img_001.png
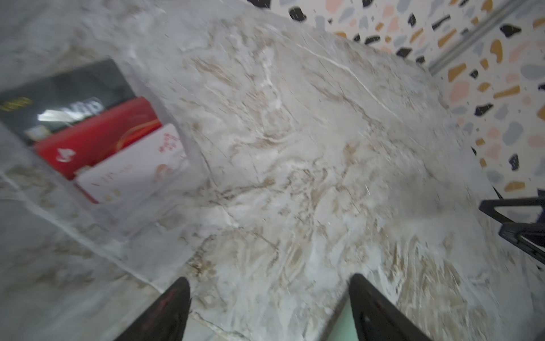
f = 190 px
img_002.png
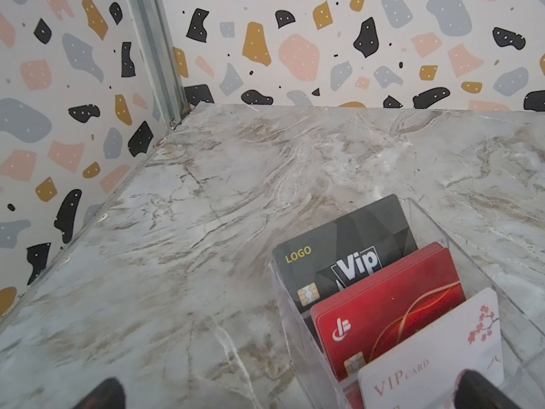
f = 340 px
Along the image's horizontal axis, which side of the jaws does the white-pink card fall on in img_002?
right
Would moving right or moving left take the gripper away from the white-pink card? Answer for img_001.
right
